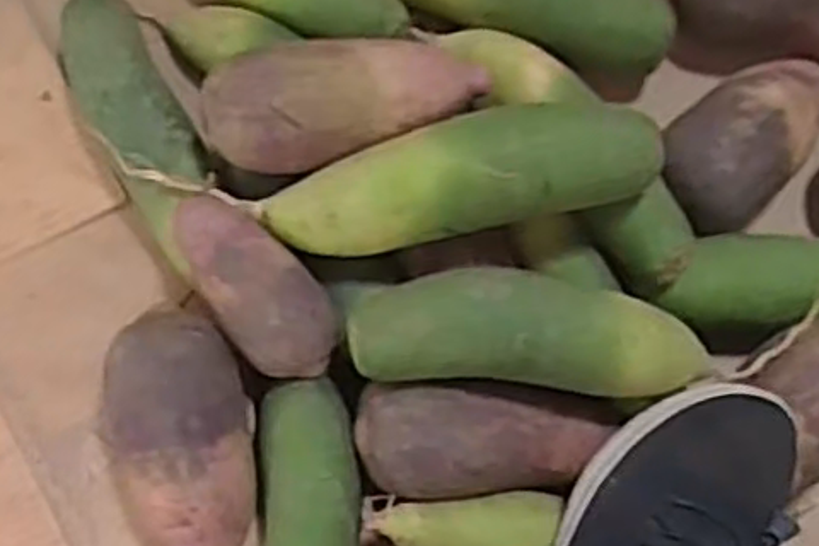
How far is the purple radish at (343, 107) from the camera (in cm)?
58.2
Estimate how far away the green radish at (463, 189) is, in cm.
56.3
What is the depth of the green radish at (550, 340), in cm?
56.6
